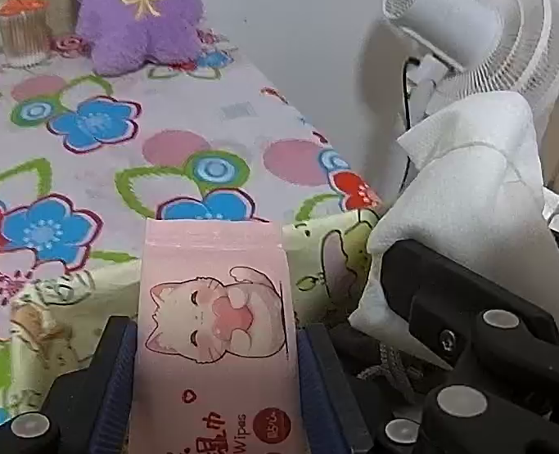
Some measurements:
**Question:** Find the distance between the wipes pack at (216, 393) and the camera.
A) 0.206 m B) 0.112 m
**Answer:** B)

**Question:** Camera-to-point at (171, 287) range?
A) 0.124 m B) 0.237 m
**Answer:** A)

**Question:** What's the camera's distance to the point at (160, 395)?
A) 0.109 m B) 0.059 m
**Answer:** A)

**Question:** Find the depth of the point at (187, 285).
A) 0.125 m B) 0.594 m C) 0.273 m
**Answer:** A)

**Question:** Which lies at a shorter distance from the camera: the point at (309, 397) or the point at (514, 136)?
A) the point at (309, 397) B) the point at (514, 136)
**Answer:** A)

